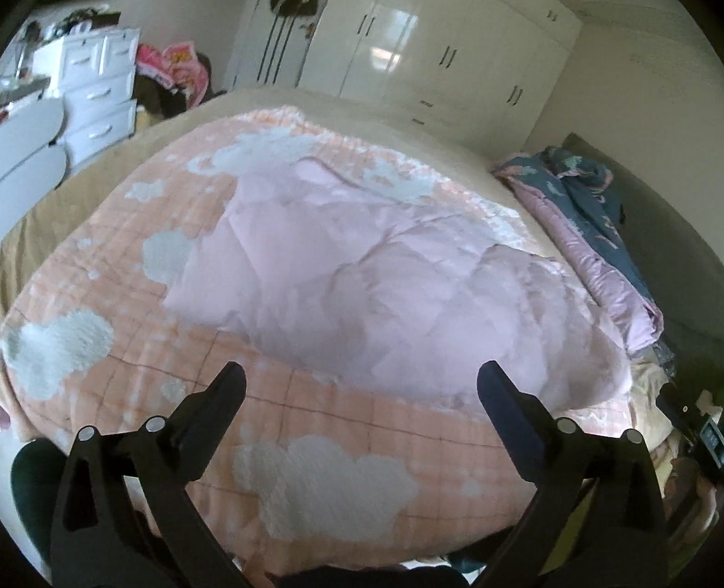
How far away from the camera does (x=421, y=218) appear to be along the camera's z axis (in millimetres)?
318

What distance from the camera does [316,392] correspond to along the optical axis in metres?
0.24

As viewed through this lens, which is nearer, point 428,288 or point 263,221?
point 263,221

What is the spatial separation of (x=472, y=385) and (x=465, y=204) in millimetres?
659

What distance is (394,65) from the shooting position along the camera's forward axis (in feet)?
6.46

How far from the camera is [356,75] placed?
6.708 ft

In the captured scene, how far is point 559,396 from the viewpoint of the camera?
25.4cm

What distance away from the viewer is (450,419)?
269 millimetres

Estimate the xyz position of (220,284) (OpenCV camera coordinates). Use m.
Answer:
(-0.084, -0.005, 0.156)

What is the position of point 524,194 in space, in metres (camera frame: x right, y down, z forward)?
(0.760, -0.459, 1.113)

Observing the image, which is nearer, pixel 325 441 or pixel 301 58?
pixel 325 441

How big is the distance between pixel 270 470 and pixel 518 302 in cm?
28.6

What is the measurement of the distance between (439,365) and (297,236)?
0.14 meters

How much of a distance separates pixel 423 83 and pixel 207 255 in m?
2.82

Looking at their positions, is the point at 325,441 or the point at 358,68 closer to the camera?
the point at 325,441

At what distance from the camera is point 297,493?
174 mm

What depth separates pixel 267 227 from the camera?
18.3 centimetres
